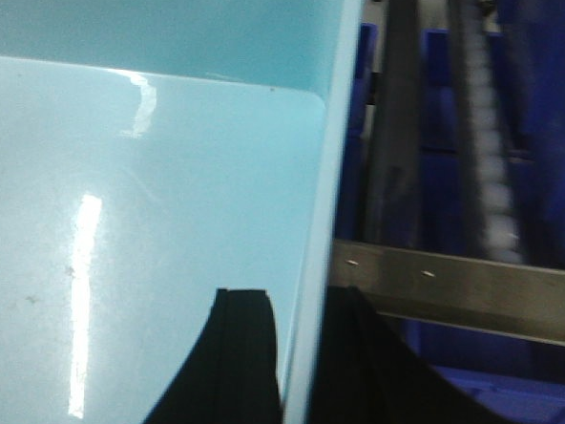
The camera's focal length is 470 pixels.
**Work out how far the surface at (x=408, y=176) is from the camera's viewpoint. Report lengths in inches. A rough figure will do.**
The camera is 17 in from the surface at (x=408, y=176).

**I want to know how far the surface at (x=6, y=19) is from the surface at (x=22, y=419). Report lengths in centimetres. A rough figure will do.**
Straight line: 17 cm.

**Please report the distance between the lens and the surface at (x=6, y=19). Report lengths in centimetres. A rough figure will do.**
Roughly 20 cm.

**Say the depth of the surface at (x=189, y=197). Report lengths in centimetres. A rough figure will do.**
I'd say 20 cm.

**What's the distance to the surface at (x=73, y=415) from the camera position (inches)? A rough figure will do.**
About 7 in from the camera.

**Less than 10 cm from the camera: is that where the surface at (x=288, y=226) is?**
no

